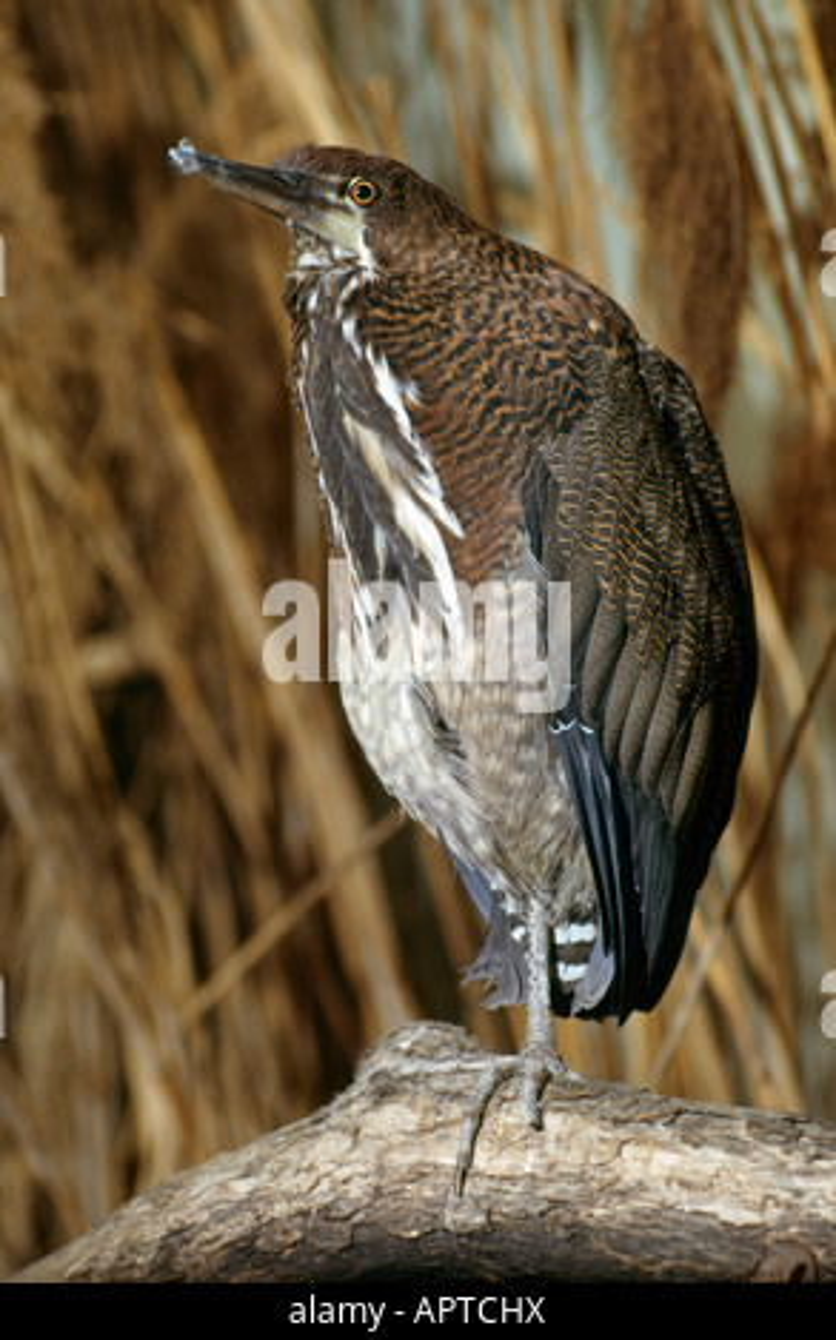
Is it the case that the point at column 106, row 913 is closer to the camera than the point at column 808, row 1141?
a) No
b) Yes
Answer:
a)
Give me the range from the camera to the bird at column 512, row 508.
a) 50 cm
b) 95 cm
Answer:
b)
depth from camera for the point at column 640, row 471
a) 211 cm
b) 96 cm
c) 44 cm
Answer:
b)
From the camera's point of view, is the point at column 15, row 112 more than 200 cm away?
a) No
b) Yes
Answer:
a)
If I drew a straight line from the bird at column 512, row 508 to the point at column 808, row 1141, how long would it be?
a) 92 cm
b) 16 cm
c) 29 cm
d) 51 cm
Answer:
c)
